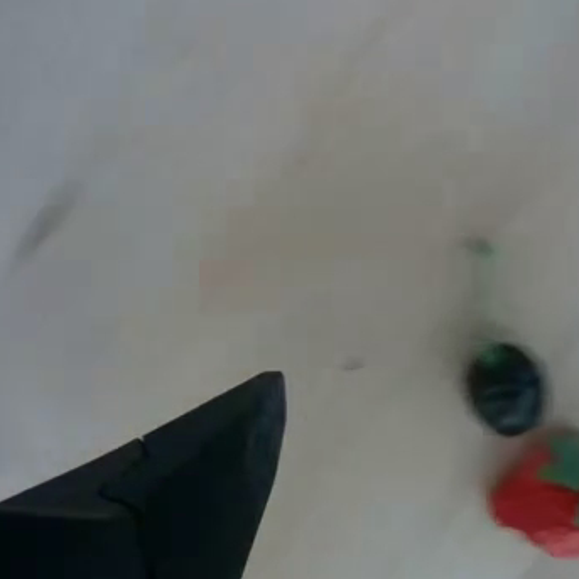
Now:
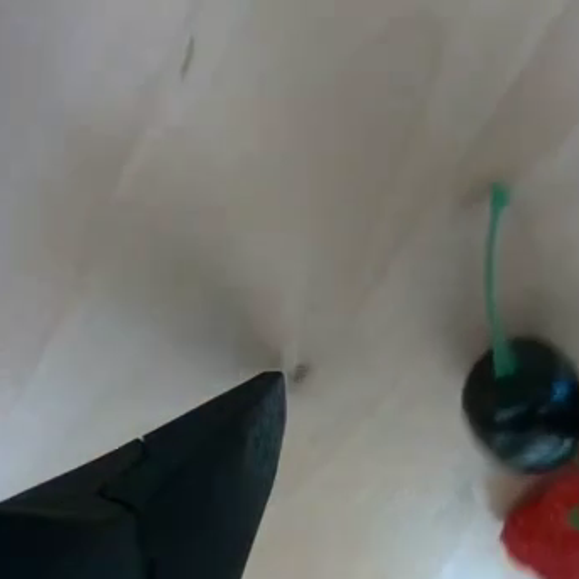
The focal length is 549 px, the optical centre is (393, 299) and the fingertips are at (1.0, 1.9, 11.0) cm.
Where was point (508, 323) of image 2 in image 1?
[493, 334]
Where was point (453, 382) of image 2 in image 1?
[452, 378]
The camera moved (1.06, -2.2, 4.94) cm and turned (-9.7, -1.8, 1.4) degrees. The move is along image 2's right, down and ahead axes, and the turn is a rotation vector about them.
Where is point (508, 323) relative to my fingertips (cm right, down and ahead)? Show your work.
Match in image 1: (493, 334)
Lens distortion: small
Without the rotation = (493, 334) rotated by (9.7, 1.8, -1.4) degrees = (511, 238)
Shift in y = 238 - 323 = -85 px
Pixels from centre = 238 - 299 = -61 px
Depth = (focal length · move down - pixels from centre · move ahead) / shift = (549 · (-2.2) - (-61) · 4.94) / (-85) = (-1207.8 - (-301.34)) / (-85) = -906.46 / (-85) = 10.7 cm
Right of the camera = (x - centre x) · depth / focal length = (508 - 393) · 10.7 / 549 = 2.2 cm
Down from the camera = (y - centre y) · depth / focal length = (323 - 299) · 10.7 / 549 = 0.5 cm
From the fingertips = (right, down, depth) - fingertips = (2.2, 0.5, 10.7) - (1.0, 1.9, 11.0) = (1.2, -1.4, -0.3) cm
Between the fingers? maybe
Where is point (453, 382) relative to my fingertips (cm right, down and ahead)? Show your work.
Match in image 1: (452, 378)
Lens distortion: small
Without the rotation = (452, 378) rotated by (9.7, 1.8, -1.4) degrees = (470, 283)
Shift in y = 283 - 382 = -99 px
Pixels from centre = 283 - 299 = -16 px
Depth = (focal length · move down - pixels from centre · move ahead) / shift = (549 · (-2.2) - (-16) · 4.94) / (-99) = (-1207.8 - (-79.04)) / (-99) = -1128.76 / (-99) = 11.4 cm
Right of the camera = (x - centre x) · depth / focal length = (453 - 393) · 11.4 / 549 = 1.2 cm
Down from the camera = (y - centre y) · depth / focal length = (382 - 299) · 11.4 / 549 = 1.7 cm
From the fingertips = (right, down, depth) - fingertips = (1.2, 1.7, 11.4) - (1.0, 1.9, 11.0) = (0.2, -0.2, 0.4) cm
Between the fingers? yes
